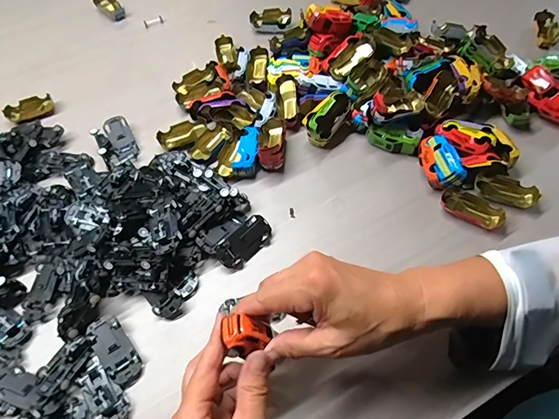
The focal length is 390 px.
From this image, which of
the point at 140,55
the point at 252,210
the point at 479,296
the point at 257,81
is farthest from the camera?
the point at 140,55

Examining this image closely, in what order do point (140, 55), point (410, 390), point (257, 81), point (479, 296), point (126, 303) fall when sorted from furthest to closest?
point (140, 55), point (257, 81), point (126, 303), point (410, 390), point (479, 296)

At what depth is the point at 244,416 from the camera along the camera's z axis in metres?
0.263

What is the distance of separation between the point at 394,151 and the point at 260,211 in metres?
0.182

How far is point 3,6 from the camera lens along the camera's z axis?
727 mm

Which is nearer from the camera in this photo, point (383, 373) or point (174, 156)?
point (383, 373)

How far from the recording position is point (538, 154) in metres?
0.459

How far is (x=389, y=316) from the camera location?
0.275 meters

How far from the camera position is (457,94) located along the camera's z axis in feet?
1.573

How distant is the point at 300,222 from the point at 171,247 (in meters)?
0.143

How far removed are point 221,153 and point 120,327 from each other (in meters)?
0.229

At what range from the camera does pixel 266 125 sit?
496 mm

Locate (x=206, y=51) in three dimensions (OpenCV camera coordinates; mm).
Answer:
(-109, -237, 592)

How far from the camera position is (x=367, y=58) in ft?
1.711

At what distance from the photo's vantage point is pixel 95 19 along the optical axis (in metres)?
0.671

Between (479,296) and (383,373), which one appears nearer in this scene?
(479,296)

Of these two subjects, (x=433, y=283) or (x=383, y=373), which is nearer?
(x=433, y=283)

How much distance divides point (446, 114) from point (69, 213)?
0.448 metres

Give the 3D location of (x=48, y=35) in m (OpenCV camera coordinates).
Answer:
(-0.387, -0.292, 0.659)

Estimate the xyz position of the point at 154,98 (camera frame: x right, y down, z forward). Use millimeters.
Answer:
(-181, -161, 569)

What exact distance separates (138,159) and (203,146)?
8.5cm

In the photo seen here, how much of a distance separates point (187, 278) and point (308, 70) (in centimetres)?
32.0

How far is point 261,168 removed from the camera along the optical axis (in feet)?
1.571
